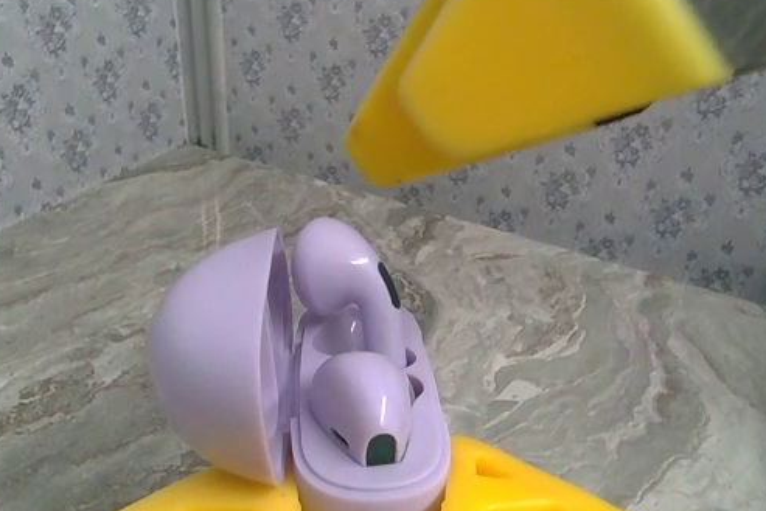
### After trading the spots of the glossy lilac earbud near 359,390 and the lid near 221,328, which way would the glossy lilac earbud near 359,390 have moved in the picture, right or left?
left

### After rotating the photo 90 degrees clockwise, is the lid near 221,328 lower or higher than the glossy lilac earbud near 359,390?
higher

